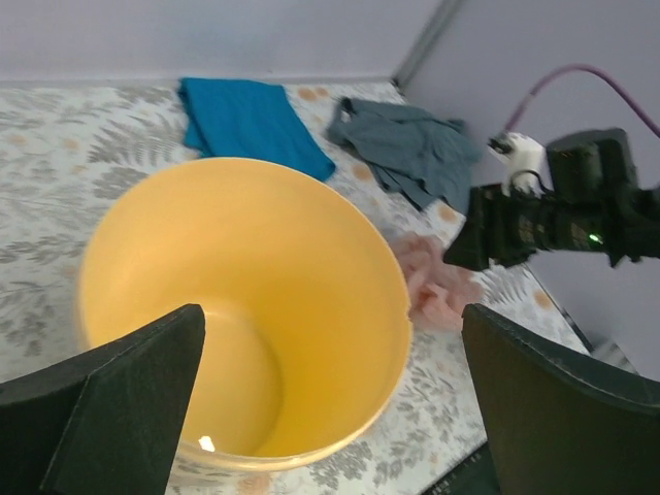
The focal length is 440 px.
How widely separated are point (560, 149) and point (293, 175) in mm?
248

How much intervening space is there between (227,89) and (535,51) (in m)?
0.57

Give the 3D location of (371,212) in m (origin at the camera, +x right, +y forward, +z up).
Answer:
(0.071, 0.755, 0.059)

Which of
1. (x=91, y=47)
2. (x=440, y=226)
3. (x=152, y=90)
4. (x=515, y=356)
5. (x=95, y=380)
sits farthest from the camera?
(x=440, y=226)

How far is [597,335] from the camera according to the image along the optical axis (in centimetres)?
84.7

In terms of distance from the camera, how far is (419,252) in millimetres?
658

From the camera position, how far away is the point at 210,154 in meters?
0.66

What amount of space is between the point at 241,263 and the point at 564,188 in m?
0.33

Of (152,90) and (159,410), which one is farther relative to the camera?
(152,90)

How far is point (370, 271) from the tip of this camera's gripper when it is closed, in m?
0.24

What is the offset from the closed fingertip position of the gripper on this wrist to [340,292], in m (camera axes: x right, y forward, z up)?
(0.009, 0.267, -0.022)

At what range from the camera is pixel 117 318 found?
1.111 ft

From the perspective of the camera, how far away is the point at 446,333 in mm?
675

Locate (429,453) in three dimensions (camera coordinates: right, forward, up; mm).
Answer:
(127, 556, -262)

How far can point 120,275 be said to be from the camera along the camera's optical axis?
333 mm

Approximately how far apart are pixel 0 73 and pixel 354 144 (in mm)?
526

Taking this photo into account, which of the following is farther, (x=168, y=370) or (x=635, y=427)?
(x=168, y=370)

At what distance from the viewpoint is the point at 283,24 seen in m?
0.77

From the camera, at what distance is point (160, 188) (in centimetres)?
33.1

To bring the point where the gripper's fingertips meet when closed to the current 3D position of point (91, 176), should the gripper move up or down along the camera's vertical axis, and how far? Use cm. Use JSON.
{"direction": "up", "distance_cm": 11.2}

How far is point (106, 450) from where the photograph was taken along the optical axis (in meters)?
0.09

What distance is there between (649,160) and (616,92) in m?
0.13

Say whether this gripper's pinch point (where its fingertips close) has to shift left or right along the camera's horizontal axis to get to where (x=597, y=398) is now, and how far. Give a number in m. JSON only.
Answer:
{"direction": "right", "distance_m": 0.042}

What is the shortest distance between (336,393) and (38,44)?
594 millimetres

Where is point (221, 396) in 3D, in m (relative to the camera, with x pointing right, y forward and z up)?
(-0.119, 0.486, -0.163)

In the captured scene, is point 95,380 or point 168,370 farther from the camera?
point 168,370

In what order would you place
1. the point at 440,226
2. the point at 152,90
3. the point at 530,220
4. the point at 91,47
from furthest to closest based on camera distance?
the point at 440,226
the point at 152,90
the point at 91,47
the point at 530,220
